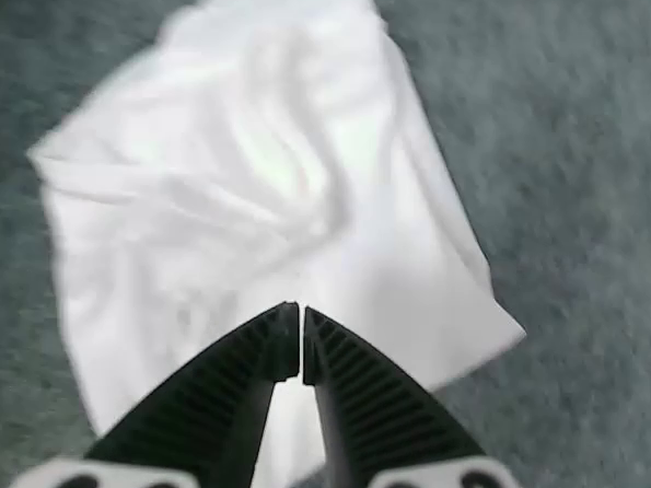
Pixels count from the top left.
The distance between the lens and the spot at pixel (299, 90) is 18.5 cm.
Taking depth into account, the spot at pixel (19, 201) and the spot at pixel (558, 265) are 22.3 cm apart.
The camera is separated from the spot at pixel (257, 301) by 20.5 cm.
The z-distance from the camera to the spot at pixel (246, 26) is 17.7 cm.
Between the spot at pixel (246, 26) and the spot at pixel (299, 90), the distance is 2.8 cm.
